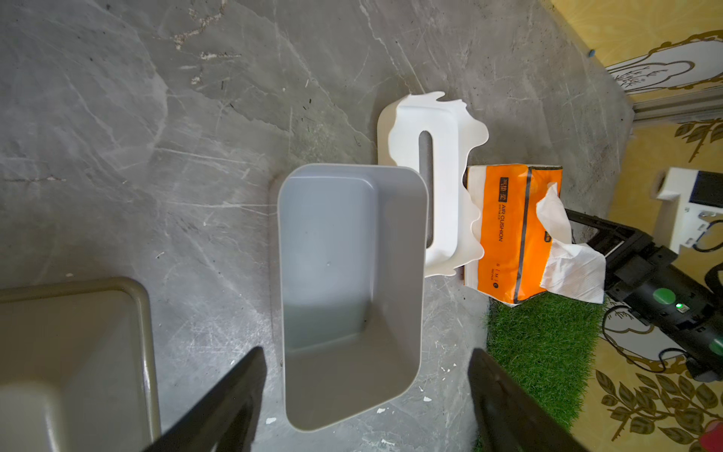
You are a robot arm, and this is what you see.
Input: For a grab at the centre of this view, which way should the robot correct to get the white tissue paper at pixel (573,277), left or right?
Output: Right
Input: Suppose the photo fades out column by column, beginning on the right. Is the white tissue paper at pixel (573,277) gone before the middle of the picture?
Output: Yes
